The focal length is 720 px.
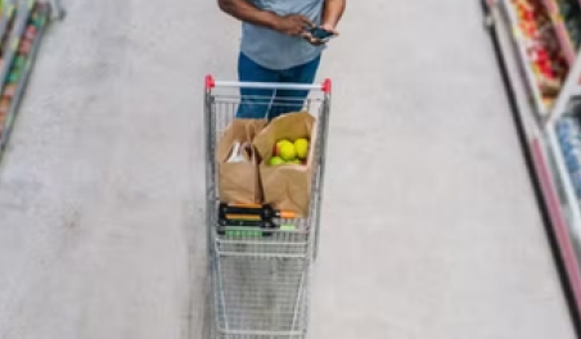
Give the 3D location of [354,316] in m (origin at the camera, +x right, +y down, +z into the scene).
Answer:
(0.30, 0.71, 3.53)

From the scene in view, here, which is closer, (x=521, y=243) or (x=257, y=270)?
(x=257, y=270)

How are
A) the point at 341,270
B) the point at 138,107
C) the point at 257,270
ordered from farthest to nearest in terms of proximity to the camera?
the point at 138,107
the point at 341,270
the point at 257,270

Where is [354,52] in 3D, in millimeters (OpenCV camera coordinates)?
(422, -786, 4818)

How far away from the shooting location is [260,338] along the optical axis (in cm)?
311

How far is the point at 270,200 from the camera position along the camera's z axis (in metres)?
2.54

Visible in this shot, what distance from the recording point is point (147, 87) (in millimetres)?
4470

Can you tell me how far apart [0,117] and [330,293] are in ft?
6.88

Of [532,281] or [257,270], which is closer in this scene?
[257,270]

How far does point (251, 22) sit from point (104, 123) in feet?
5.19

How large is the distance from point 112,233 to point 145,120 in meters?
0.83

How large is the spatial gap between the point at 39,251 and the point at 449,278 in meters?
2.09

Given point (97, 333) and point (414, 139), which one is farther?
point (414, 139)

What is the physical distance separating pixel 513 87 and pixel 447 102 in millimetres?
404

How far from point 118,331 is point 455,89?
257cm

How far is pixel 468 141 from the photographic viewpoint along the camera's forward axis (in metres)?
4.34

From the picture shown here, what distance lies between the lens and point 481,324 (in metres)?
3.56

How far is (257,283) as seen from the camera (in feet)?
10.2

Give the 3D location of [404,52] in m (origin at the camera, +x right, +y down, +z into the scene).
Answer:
(0.76, -0.79, 4.85)

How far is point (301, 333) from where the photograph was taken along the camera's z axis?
9.52ft

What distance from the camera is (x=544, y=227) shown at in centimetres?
396

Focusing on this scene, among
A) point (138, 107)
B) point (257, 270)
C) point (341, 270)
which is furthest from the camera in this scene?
point (138, 107)

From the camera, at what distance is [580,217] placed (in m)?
3.63
